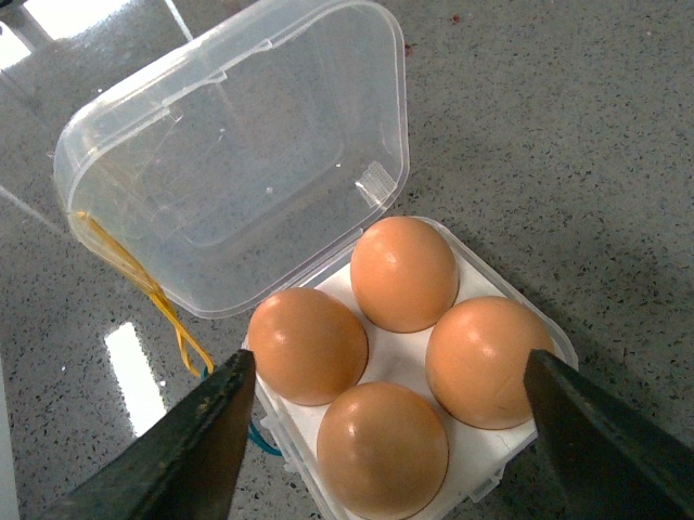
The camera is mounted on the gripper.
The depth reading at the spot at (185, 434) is 0.070 m.
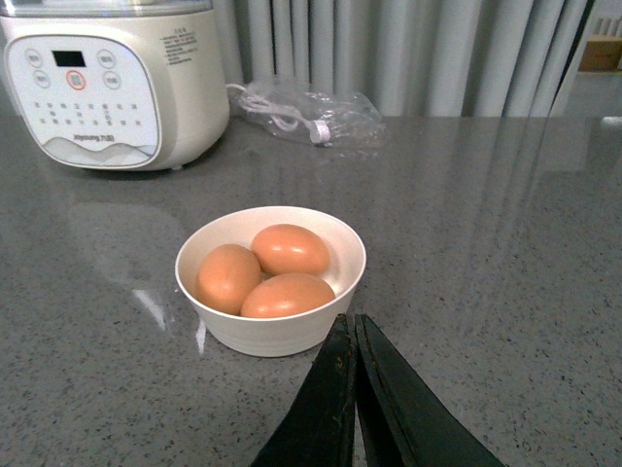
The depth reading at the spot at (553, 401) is 0.209 m.
